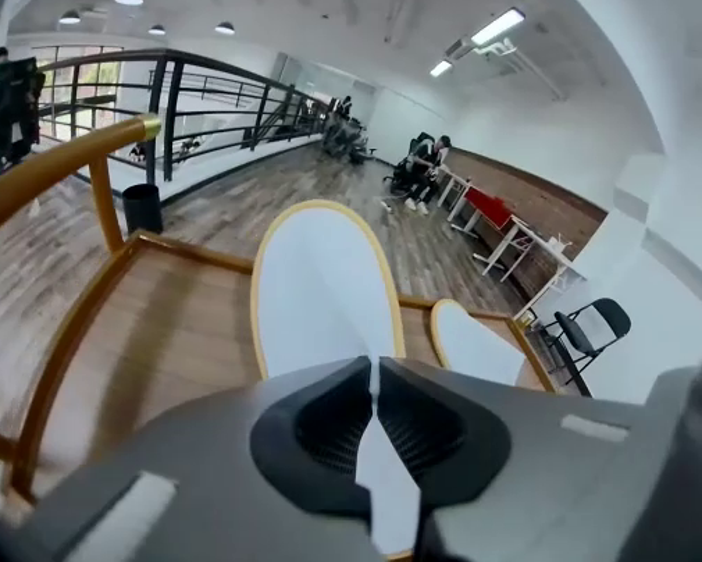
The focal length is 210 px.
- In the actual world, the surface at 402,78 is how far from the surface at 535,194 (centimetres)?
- My estimate is 476.1 cm.
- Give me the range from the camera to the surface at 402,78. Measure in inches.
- I'd estimate 156.4 in.
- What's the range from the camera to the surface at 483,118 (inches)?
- Close to 131.3 in.
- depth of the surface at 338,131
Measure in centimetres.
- Somewhere near 358.5 cm.
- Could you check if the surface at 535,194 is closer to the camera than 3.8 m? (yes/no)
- yes
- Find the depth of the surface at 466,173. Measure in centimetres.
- It's about 391.2 cm away.
